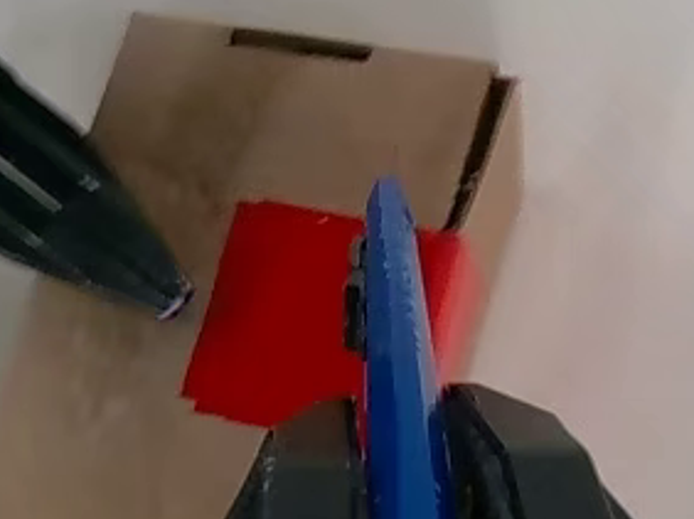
[request] Locate the cutter with one point. Answer in JSON.
[reply] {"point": [407, 419]}
[request] So how far away from us is the point at <28, 158> in this picture (inches)? Answer in JSON.
[reply] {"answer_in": 7.6}
[request] how far is it the point at <232, 158> to the point at <678, 355>
(in inches) Answer in JSON.
[reply] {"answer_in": 4.9}
